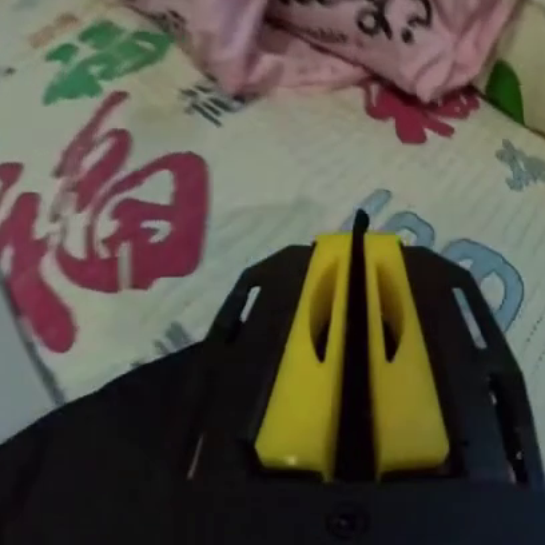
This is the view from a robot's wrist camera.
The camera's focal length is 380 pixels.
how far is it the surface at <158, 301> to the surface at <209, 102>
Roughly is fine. About 252 millimetres.
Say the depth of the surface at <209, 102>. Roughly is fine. About 433 millimetres.
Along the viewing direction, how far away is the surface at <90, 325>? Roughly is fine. About 331 millimetres.
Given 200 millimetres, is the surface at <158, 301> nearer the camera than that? No.
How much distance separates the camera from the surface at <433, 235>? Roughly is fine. About 339 millimetres.
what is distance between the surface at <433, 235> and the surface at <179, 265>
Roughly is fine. About 243 millimetres.
